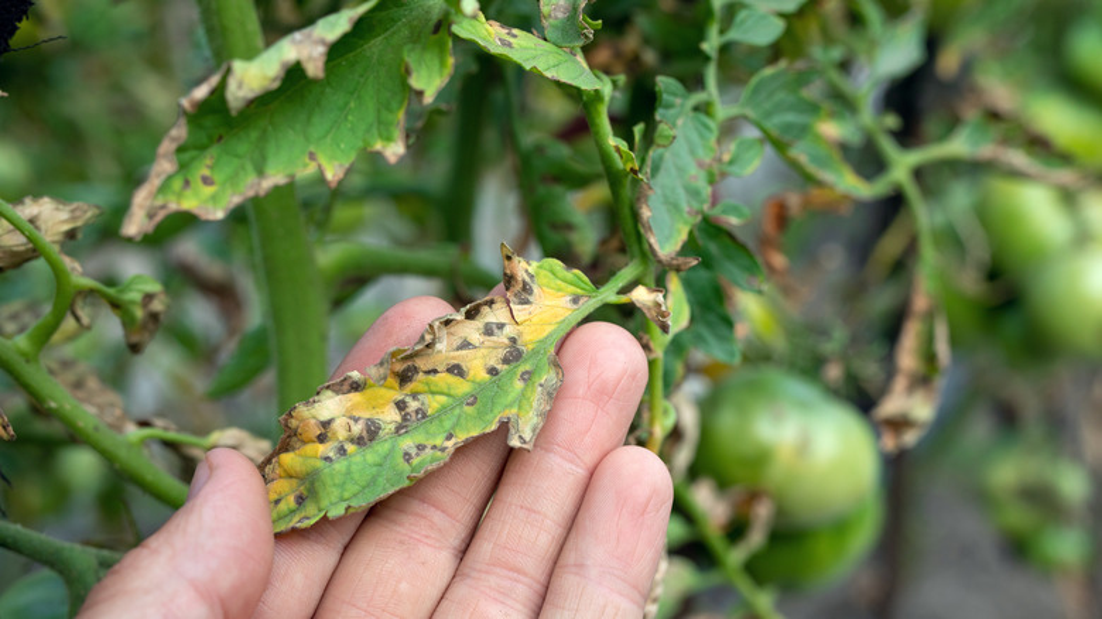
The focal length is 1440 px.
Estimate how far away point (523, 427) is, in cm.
31.5
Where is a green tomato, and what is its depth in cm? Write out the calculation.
Location: (789, 445)
Edge pixels: (702, 403), (873, 488)
Size in the image = √((873 - 702)² + (488 - 403)²) = 191 px
Actual size ≈ 6.5 cm
Depth = focal length · actual size / size in the image = 1440 · 6.5 / 191 = 49.0 cm
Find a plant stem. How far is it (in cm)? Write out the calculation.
Location: (400, 263)
Edge pixels: (318, 259), (500, 276)
Size in the image = √((500 - 318)² + (276 - 259)²) = 183 px
Actual size ≈ 5.1 cm
Depth = focal length · actual size / size in the image = 1440 · 5.1 / 183 = 40.1 cm
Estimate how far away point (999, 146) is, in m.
0.459
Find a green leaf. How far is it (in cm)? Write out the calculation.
Location: (430, 399)
Edge pixels: (271, 503), (594, 289)
Size in the image = √((594 - 271)² + (503 - 289)²) = 387 px
Actual size ≈ 8.5 cm
Depth = focal length · actual size / size in the image = 1440 · 8.5 / 387 = 31.6 cm
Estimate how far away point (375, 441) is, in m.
0.314
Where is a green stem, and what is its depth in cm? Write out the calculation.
Location: (291, 296)
Edge pixels: (277, 188), (305, 397)
Size in the image = √((305 - 277)² + (397 - 188)²) = 211 px
Actual size ≈ 5.5 cm
Depth = focal length · actual size / size in the image = 1440 · 5.5 / 211 = 37.5 cm
